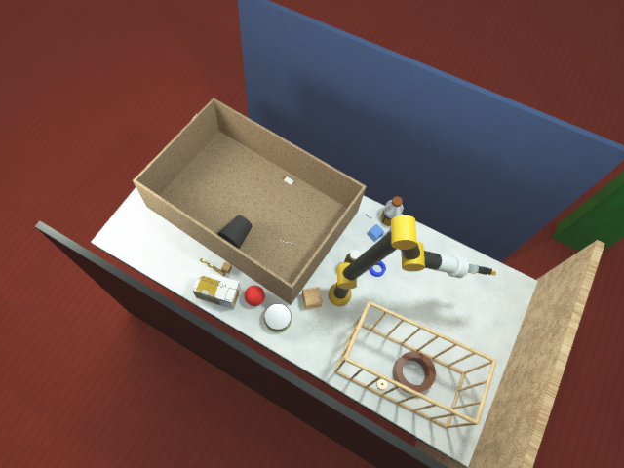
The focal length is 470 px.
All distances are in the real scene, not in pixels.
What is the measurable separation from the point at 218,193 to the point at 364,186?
0.503 metres

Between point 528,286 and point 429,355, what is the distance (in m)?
0.408

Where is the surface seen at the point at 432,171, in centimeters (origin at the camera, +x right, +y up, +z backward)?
(47.6, 25.0, -189.9)

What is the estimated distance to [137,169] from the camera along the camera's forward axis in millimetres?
2343

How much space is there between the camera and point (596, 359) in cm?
209.7

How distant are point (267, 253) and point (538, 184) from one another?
974 millimetres

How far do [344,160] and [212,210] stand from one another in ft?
2.594

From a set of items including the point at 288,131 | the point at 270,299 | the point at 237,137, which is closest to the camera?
the point at 270,299

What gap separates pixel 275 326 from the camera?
1379mm

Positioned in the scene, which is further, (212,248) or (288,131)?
(288,131)

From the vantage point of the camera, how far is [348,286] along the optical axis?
128.9 centimetres

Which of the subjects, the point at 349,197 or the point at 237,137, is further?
the point at 237,137

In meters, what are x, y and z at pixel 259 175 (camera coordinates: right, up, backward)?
(-0.185, 0.208, -1.632)

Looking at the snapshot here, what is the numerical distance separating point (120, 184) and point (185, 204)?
3.033ft

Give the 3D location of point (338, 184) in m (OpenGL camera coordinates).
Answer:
(0.085, 0.159, -1.514)

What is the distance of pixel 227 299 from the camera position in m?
1.360

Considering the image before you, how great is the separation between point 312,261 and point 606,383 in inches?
59.95

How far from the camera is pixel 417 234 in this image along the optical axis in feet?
5.177

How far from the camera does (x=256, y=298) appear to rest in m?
1.390

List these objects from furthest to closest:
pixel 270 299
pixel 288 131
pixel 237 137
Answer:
pixel 288 131, pixel 237 137, pixel 270 299

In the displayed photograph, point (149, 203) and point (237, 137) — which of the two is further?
point (237, 137)

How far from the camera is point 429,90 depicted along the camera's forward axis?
156.9 centimetres

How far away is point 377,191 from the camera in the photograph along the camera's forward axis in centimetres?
220.8
